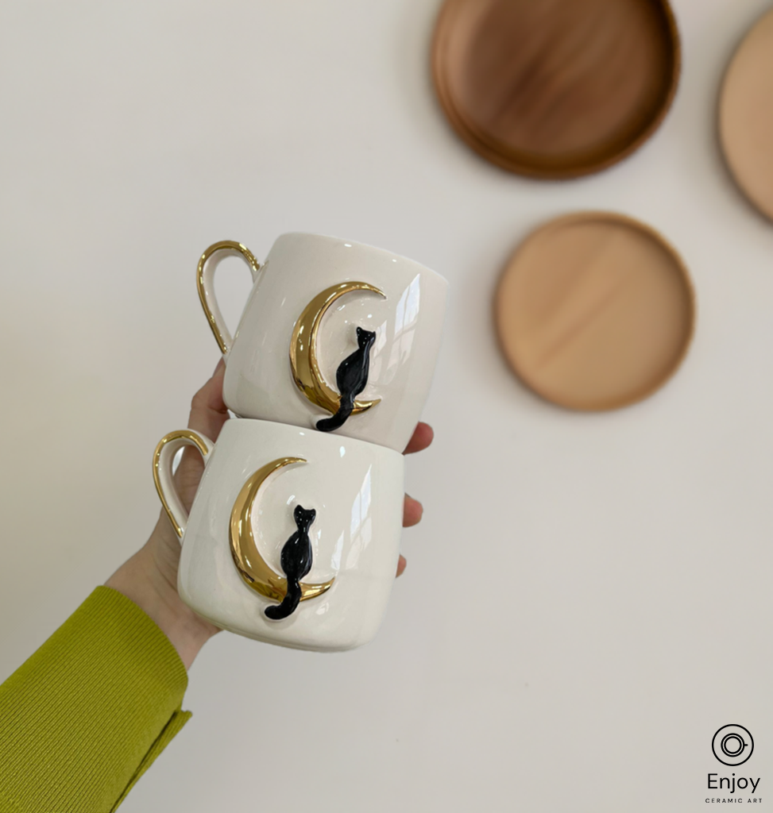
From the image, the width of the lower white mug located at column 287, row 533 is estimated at 115mm.
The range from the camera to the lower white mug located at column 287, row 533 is 345mm.
